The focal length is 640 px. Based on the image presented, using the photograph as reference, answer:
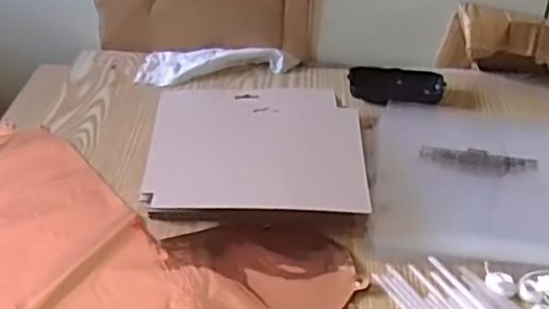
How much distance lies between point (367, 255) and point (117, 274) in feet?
0.72

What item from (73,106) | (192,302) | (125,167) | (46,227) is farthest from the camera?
(73,106)

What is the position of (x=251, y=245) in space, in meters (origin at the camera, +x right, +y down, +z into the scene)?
(-0.021, 0.080, 0.571)

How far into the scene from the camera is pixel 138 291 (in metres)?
0.53

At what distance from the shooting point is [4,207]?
608 millimetres

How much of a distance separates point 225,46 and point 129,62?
0.13 m

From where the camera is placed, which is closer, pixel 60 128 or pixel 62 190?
pixel 62 190

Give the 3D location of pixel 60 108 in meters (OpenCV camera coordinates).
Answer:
(-0.257, -0.055, 0.756)

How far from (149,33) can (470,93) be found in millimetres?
421

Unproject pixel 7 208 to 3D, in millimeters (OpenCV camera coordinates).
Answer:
(-256, 52, 607)

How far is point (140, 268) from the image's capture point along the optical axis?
55.7 cm

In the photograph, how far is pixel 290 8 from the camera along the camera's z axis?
0.81 m

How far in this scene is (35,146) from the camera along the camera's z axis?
0.69m

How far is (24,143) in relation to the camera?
0.70 m

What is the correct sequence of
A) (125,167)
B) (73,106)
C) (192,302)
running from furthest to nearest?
(73,106) → (125,167) → (192,302)

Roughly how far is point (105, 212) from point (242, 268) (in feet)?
0.50

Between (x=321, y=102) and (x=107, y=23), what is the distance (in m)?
0.34

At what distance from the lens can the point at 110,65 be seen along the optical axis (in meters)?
0.84

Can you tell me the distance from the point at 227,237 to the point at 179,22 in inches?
14.27

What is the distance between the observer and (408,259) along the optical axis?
570mm

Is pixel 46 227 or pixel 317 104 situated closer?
pixel 46 227

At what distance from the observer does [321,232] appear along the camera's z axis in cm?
59.5

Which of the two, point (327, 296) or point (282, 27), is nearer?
point (327, 296)
